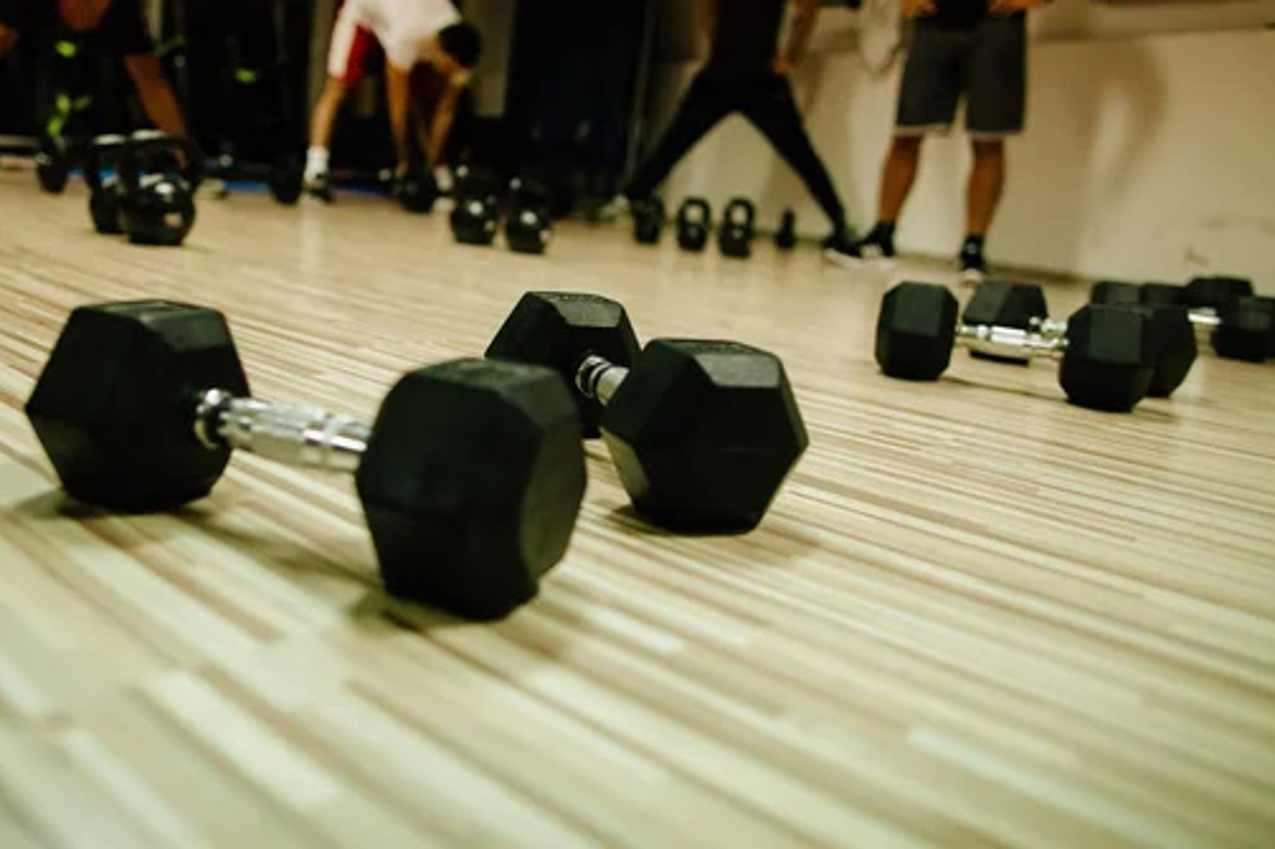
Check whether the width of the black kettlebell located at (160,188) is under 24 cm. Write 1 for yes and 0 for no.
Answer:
1
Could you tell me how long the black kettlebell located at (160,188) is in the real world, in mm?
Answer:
263 mm or so.
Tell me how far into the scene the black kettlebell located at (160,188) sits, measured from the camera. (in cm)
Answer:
The depth is 303.3 cm.
